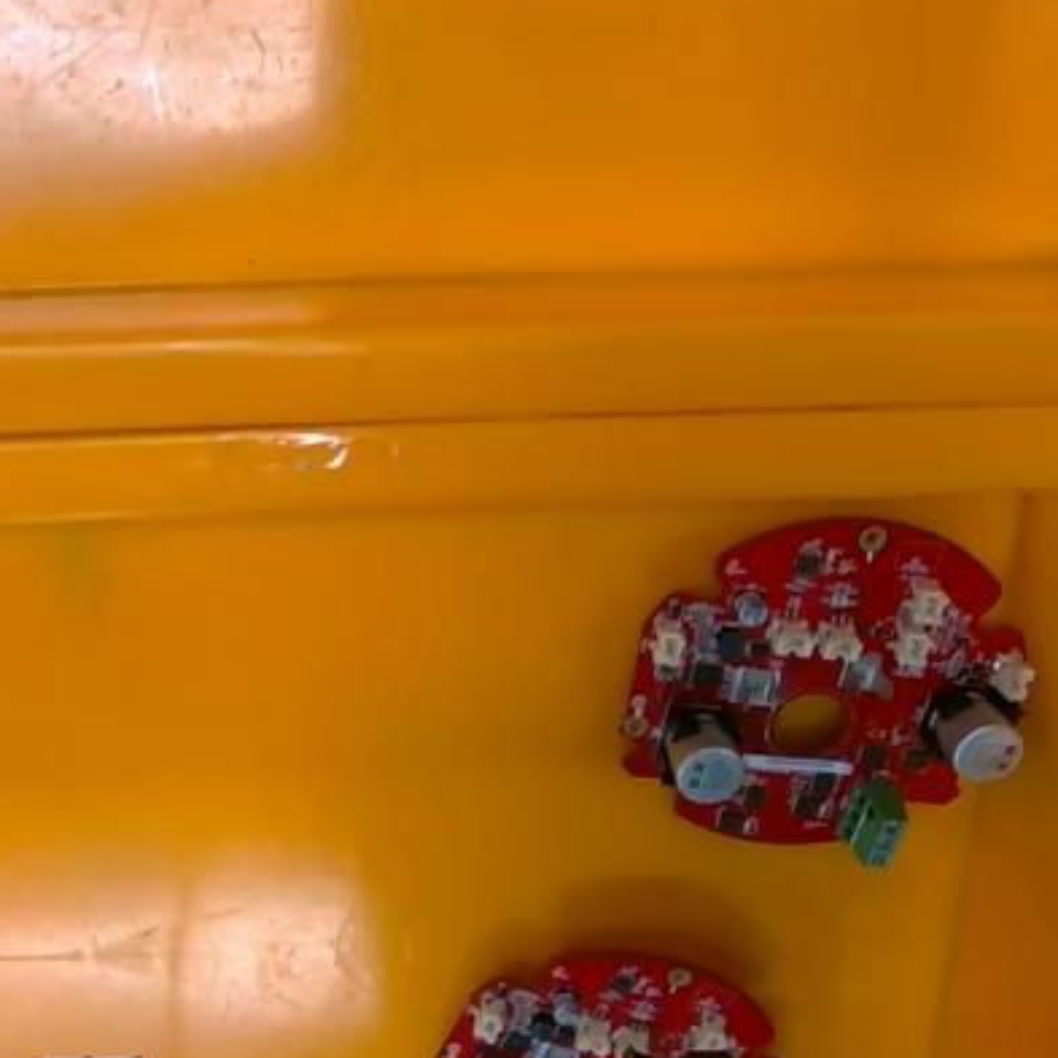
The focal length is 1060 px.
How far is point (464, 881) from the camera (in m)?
0.278
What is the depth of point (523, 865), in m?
0.277
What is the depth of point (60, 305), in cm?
22.0
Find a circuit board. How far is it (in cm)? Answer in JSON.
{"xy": [878, 625], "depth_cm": 24.1}
